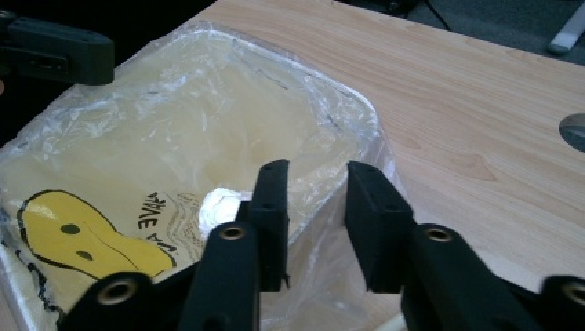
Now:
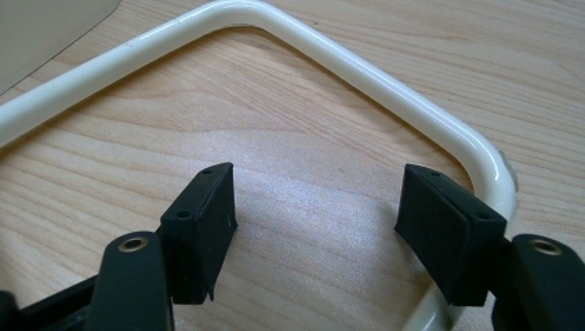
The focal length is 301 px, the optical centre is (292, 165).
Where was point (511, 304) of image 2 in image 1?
on the gripper
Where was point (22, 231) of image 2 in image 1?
out of view
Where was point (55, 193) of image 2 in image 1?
out of view
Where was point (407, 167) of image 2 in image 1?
on the gripper
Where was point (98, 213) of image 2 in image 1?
out of view
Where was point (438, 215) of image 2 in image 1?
on the gripper
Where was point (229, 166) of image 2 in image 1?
on the gripper
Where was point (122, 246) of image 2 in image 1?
on the gripper
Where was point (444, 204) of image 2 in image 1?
on the gripper
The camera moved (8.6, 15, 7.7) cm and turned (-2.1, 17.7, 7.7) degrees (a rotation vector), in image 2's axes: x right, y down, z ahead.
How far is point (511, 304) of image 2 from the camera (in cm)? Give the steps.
Same point in image 1: it moves with the camera, so can't triangulate
Depth ≈ 5.8 cm
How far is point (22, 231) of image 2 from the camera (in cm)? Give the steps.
Same point in image 1: out of view, so can't triangulate
Depth ≈ 10.6 cm
